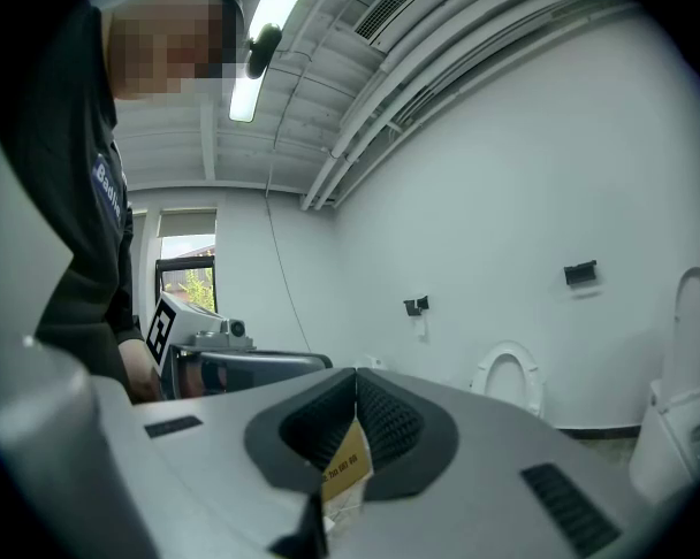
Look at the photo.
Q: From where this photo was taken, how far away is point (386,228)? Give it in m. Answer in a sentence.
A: That's 1.62m.
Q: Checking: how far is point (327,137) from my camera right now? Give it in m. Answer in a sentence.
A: It's 1.59m away.
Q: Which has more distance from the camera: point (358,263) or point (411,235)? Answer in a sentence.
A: The farther one is point (358,263).
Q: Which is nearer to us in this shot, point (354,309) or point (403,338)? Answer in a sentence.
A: Point (403,338) sits closer.
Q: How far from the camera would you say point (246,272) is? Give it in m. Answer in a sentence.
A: It's roughly 1.71m from the lens.
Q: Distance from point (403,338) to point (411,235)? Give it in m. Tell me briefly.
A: Around 0.92m.
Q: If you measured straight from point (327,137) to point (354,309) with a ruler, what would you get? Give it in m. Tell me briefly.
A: Estimated: 2.02m.
